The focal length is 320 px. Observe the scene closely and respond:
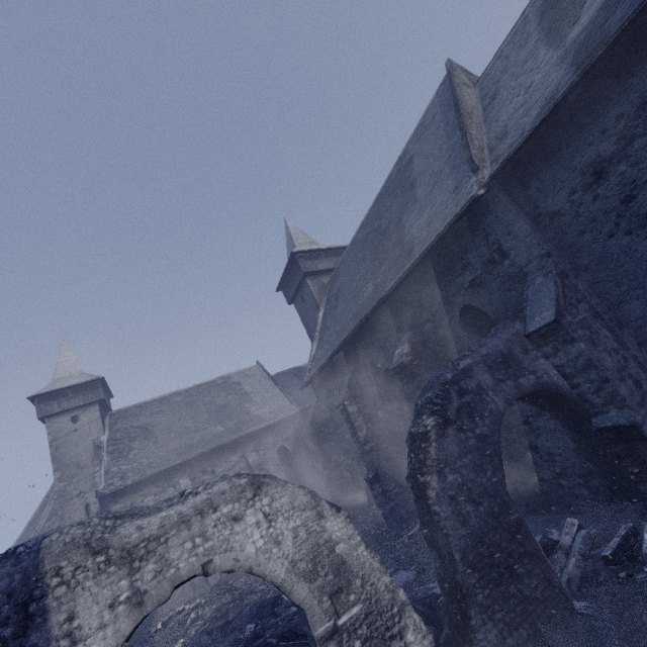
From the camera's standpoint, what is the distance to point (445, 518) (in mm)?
4793

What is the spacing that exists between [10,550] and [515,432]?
10006 millimetres

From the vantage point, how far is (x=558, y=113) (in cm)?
632

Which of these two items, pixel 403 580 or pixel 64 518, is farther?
pixel 64 518

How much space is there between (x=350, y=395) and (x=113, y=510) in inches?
649

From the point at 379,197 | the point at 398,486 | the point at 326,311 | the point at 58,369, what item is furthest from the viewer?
the point at 58,369

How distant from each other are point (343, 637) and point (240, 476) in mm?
2703

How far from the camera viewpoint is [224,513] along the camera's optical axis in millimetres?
5059

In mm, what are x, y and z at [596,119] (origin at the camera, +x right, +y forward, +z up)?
(4966, 5875, 3699)

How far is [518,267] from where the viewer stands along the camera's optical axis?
7289mm

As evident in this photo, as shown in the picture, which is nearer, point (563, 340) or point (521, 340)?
point (563, 340)

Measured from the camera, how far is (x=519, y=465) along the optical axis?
8.41m

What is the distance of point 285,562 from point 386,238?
1094cm

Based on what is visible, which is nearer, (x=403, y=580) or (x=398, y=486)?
(x=403, y=580)

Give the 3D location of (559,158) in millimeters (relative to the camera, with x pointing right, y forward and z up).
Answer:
(4723, 6473, 3307)

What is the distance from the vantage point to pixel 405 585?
7.05 metres

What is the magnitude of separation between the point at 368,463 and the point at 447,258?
26.7 feet

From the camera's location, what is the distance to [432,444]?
5.31 m

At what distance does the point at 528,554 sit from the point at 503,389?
8.53 ft

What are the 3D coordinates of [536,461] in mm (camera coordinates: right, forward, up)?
(5255, 7988, -3408)

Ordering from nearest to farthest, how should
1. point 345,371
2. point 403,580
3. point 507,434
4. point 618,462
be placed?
point 618,462
point 403,580
point 507,434
point 345,371

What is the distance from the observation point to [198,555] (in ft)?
15.5

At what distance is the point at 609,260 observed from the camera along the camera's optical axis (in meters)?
6.20
